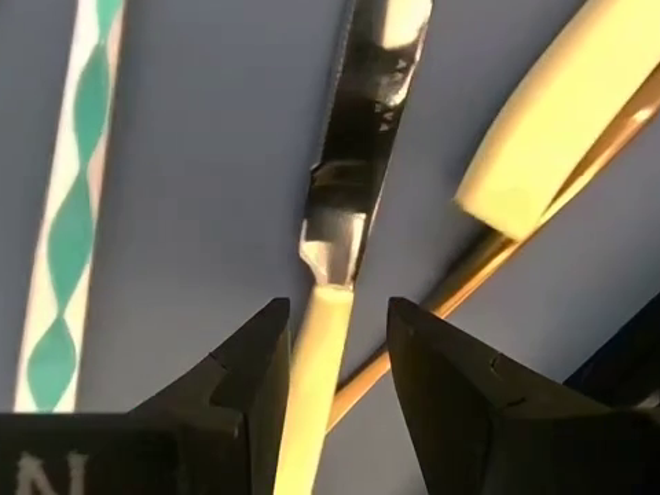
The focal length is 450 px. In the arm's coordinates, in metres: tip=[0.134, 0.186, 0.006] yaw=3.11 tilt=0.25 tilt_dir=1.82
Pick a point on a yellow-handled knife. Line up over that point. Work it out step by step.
Yellow-handled knife: at (330, 297)
Going straight down, the gripper lands at: (349, 319)
Offset right in the image ~ -0.005 m
Offset up in the image ~ 0.006 m
Image right, in the arm's axes = (cos(yaw), sin(yaw)) = (cos(3.11), sin(3.11)) = (-1.000, 0.032)
Image up, in the arm's axes = (-sin(yaw), cos(yaw)) = (-0.032, -1.000)
Move = offset right * image right + offset up * image up = -0.005 * (-1.000, 0.032) + 0.006 * (-0.032, -1.000) = (0.005, -0.006) m
Target = tip + move = (0.134, 0.186) + (0.005, -0.006) = (0.139, 0.180) m
Distance to move = sqrt(0.005**2 + (-0.006)**2) = 0.008 m
Lined up already (within 0.02 m)? 0.008 < 0.02, so yes
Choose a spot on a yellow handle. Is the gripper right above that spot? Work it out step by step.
Yellow handle: at (578, 112)
Going straight down, the gripper lands at: (349, 319)
Offset right in the image ~ 0.041 m
Offset up in the image ~ 0.050 m
Image right, in the arm's axes = (cos(yaw), sin(yaw)) = (cos(3.11), sin(3.11)) = (-1.000, 0.032)
Image up, in the arm's axes = (-sin(yaw), cos(yaw)) = (-0.032, -1.000)
Move = offset right * image right + offset up * image up = 0.041 * (-1.000, 0.032) + 0.050 * (-0.032, -1.000) = (-0.043, -0.049) m
Target = tip + move = (0.134, 0.186) + (-0.043, -0.049) = (0.091, 0.137) m
Distance to move = sqrt((-0.043)**2 + (-0.049)**2) = 0.065 m
Lined up (within 0.02 m)? 0.065 >= 0.02, so no
